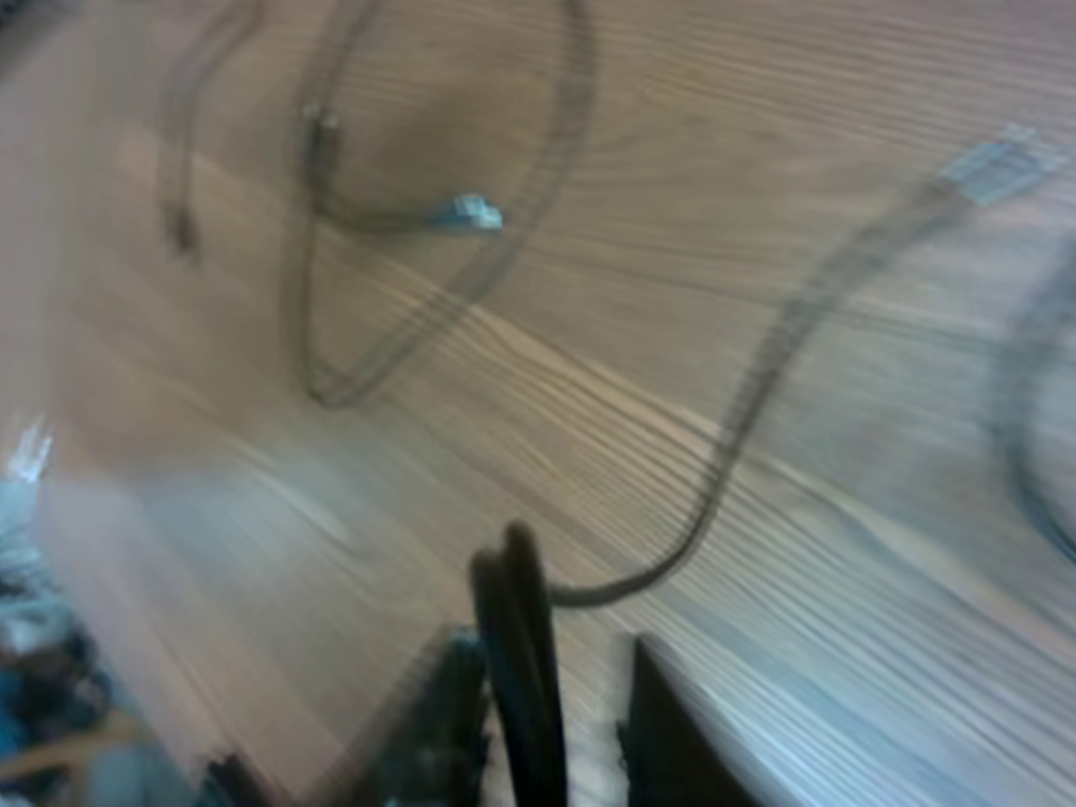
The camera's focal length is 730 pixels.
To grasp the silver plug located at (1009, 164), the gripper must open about 2.0 centimeters.
